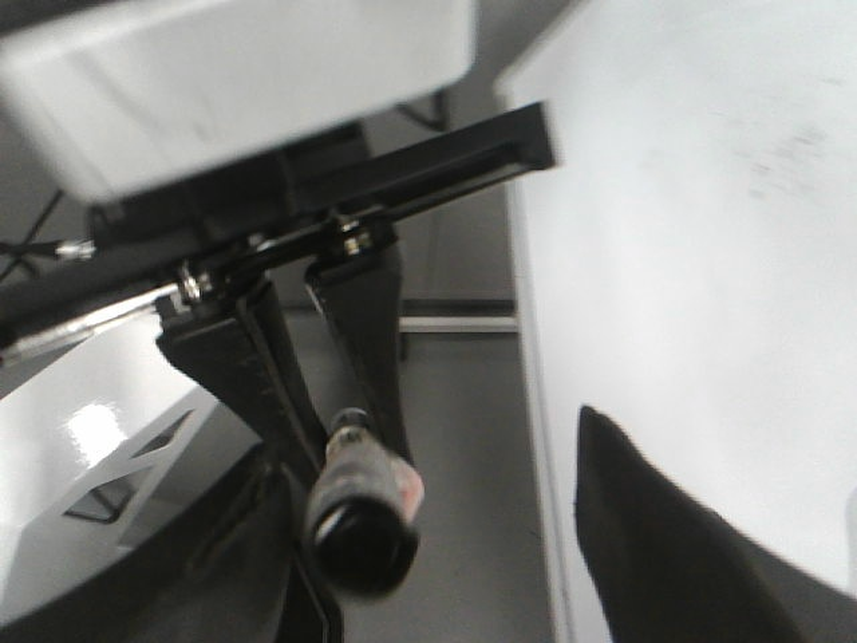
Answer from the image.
<question>In the tool frame, what is the left/right and up/down move toward the white box at (201, 81)? Give it in inches.</question>
<answer>left by 1.3 inches, up by 2.7 inches</answer>
<question>How far does the board at (696, 201) sit from the gripper fingertips? Give it in inches.</question>
<answer>16.5 inches</answer>
